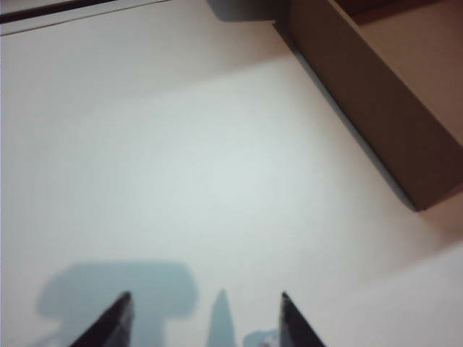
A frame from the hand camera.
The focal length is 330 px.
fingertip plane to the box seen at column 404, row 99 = 5.0 inches
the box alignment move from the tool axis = right: 4.2 inches, then up: 0.9 inches
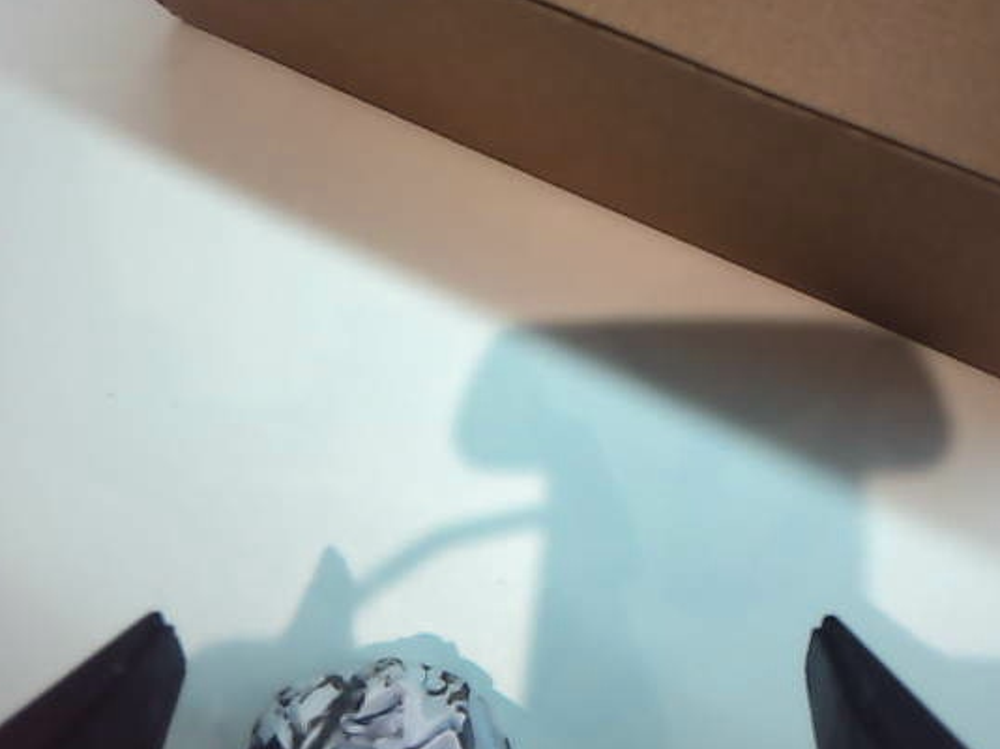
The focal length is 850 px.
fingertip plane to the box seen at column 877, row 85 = 3.9 inches
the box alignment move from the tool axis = right: 2.5 inches, then up: 1.4 inches
